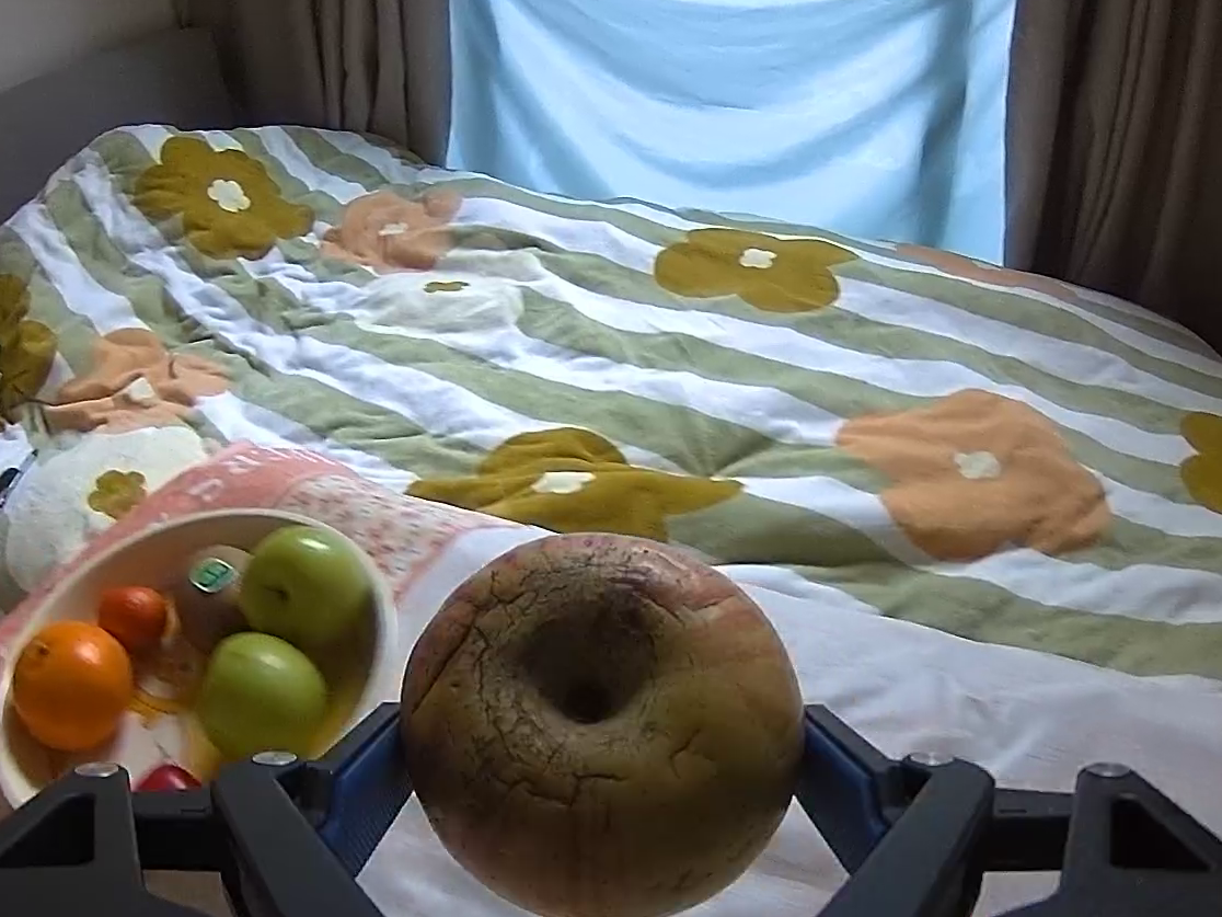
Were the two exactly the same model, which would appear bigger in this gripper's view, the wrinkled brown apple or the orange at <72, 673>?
the wrinkled brown apple

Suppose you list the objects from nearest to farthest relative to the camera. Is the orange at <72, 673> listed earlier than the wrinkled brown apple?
no

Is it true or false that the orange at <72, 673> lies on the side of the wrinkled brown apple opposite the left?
false

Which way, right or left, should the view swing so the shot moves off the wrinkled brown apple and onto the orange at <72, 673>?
left

